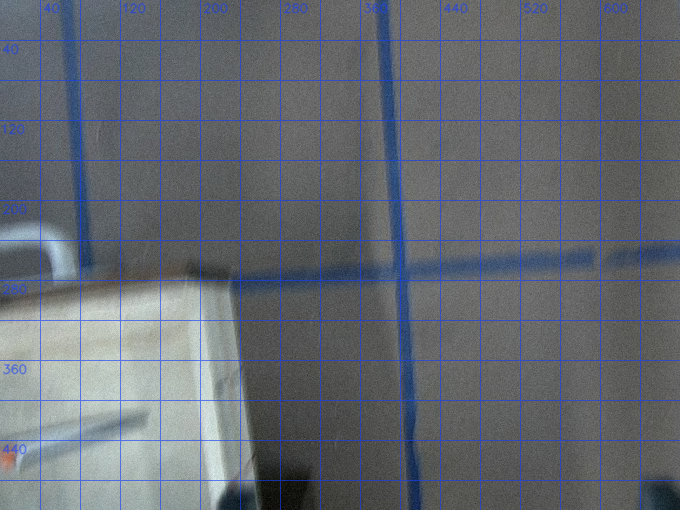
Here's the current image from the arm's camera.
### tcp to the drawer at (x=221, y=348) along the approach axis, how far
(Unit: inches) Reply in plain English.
7.2 inches from the fingertips.

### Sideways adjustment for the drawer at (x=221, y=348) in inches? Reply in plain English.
Maybe 4.4 inches to the left.

